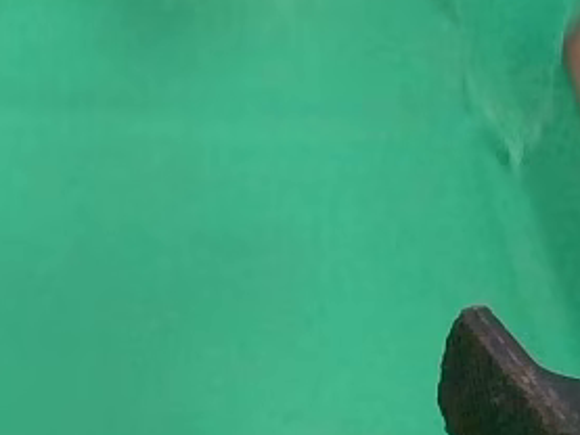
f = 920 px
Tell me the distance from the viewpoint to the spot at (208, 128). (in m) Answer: 0.414 metres
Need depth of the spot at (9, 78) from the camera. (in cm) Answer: 38.9 centimetres
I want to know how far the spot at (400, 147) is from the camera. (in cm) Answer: 44.9 centimetres
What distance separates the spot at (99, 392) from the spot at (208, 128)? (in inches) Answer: 5.3 inches
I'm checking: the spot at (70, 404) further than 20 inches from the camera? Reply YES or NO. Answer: NO
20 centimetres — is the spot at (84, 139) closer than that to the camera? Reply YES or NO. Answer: NO
